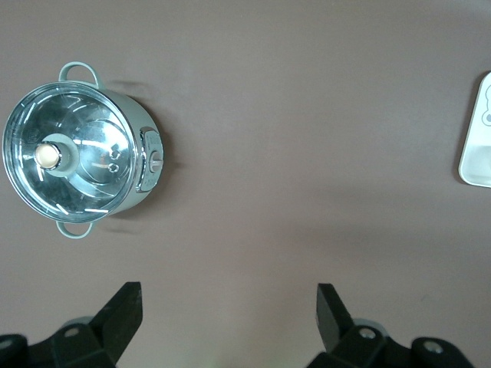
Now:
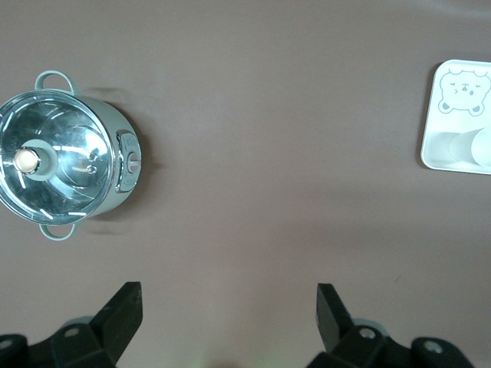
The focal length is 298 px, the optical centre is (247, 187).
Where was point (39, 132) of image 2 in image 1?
[60, 125]
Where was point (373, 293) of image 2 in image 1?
[396, 310]
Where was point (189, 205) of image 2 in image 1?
[210, 208]
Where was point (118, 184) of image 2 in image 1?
[139, 183]
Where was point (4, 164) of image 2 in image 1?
[23, 157]
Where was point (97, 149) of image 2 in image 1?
[117, 145]
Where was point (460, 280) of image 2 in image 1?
out of view
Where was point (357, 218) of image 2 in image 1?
[384, 232]
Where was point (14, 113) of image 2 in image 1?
[36, 105]
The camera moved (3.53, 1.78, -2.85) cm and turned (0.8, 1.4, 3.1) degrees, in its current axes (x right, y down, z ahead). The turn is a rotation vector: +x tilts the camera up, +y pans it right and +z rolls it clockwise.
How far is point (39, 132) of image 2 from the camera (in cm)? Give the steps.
In image 1: (60, 125)
Lens distortion: small
With the camera's turn undone = (60, 125) rotated by (-0.8, -1.4, -3.1) degrees = (47, 139)
Shift in x = 47 − 39 = 8 px, too small to triangulate
Estimated depth ≈ 57.2 cm
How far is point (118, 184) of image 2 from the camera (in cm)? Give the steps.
In image 1: (139, 183)
Lens distortion: small
With the camera's turn undone = (139, 183) rotated by (-0.8, -1.4, -3.1) degrees = (131, 193)
Shift in x = 131 − 118 = 13 px
Pixels from centre = 131 − 247 = -116 px
Depth = (focal length × move right − pixels from centre × move ahead) / shift = (298 × 3.53 − (-116) × (-2.85)) / 13 = (1051.94 − 330.6) / 13 = 721.34 / 13 = 55.5 cm
